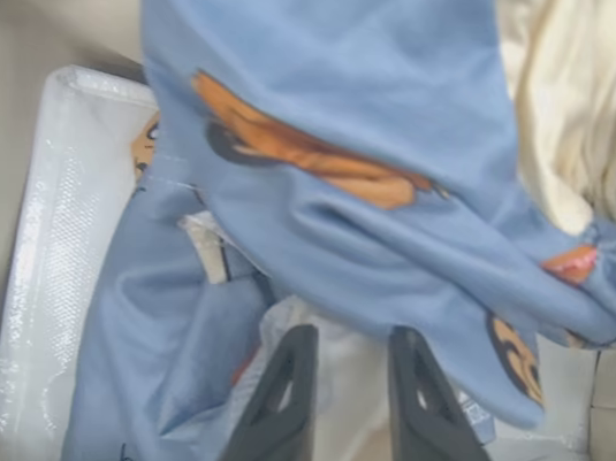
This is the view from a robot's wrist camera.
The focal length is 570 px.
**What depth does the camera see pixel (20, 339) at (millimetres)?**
Approx. 215 millimetres

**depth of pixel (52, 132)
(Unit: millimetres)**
Approx. 236 millimetres

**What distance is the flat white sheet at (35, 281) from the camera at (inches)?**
Approx. 8.7 inches

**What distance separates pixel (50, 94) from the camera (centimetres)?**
Approx. 23.8 centimetres

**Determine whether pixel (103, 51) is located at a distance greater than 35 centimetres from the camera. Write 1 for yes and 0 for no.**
0

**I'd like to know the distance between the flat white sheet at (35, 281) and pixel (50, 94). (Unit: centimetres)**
Approx. 7.4 centimetres

